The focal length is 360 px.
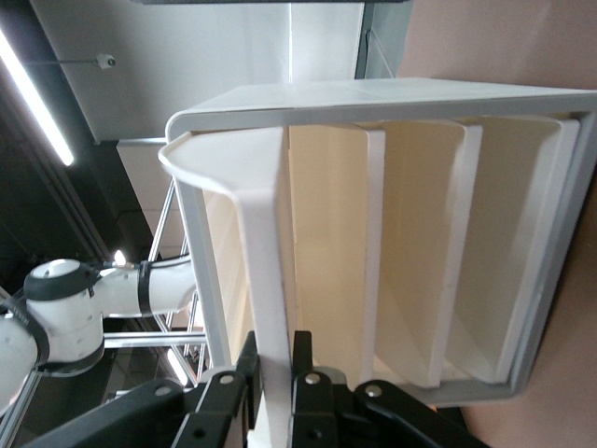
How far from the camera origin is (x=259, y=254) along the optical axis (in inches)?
4.85

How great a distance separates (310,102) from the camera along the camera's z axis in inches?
9.91

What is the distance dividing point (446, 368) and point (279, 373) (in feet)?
0.930

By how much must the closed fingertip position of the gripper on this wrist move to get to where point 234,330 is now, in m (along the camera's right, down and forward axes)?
(-0.039, 0.014, 0.105)

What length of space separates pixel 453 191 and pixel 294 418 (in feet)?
0.756

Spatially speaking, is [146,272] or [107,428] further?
[146,272]

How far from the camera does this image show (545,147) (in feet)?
0.879

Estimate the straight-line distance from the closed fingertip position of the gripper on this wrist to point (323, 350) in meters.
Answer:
0.209

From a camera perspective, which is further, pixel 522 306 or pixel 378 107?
pixel 522 306

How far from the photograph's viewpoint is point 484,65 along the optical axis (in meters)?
0.391

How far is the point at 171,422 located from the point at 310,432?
47mm

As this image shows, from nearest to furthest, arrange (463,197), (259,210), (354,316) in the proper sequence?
1. (259,210)
2. (463,197)
3. (354,316)

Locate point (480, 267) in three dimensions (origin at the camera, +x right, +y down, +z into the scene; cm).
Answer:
(16.7, 3.7, 33.6)

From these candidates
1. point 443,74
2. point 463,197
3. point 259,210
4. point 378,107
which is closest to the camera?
point 259,210

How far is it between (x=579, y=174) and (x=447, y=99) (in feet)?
0.380

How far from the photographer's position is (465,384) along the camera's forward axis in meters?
0.353

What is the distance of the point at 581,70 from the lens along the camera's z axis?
0.872ft

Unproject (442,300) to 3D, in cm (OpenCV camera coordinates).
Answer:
(12.1, 6.1, 30.8)

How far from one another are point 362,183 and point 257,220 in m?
0.162

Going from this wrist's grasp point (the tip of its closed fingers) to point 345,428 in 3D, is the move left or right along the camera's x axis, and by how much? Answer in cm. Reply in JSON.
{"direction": "right", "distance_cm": 2.4}

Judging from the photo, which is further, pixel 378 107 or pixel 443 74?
pixel 443 74

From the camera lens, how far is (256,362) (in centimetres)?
13.5

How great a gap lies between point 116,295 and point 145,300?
3.8 cm

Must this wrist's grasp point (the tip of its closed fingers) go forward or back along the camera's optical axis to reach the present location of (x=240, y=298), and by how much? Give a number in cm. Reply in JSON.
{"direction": "forward", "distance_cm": 12.2}

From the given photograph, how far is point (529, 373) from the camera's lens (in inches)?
13.16

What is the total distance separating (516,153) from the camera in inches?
11.11

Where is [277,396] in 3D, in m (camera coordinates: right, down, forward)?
(-0.009, 0.066, 0.142)
